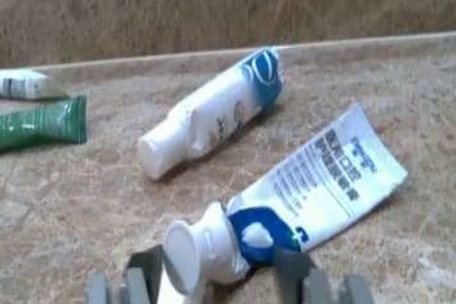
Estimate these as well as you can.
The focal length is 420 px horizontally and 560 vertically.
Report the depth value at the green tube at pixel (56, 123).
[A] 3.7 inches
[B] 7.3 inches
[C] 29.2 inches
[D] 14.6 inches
[D] 14.6 inches
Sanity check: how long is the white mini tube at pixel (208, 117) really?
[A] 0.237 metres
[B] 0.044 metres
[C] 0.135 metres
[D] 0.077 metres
[C] 0.135 metres
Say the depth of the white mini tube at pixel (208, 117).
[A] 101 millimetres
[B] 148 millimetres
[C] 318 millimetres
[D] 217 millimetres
[C] 318 millimetres
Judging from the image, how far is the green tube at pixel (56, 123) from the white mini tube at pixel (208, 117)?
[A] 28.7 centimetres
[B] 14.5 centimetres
[B] 14.5 centimetres
